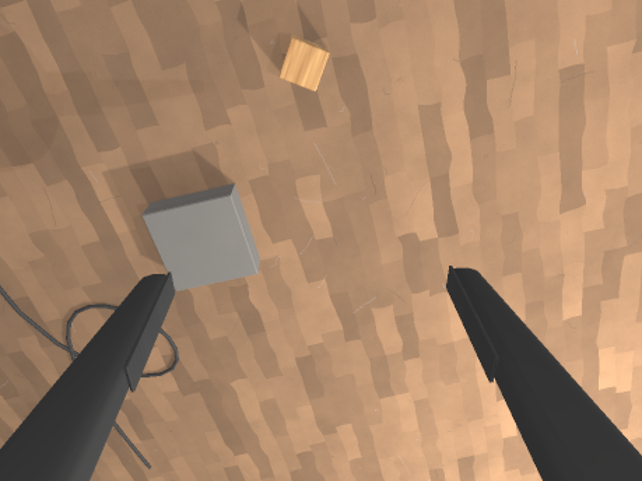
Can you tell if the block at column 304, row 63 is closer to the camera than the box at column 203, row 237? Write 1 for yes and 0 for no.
1
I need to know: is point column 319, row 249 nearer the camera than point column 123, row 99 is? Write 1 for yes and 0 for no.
0
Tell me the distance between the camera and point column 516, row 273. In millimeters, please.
About 410 mm.
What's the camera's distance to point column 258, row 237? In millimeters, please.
About 385 mm.
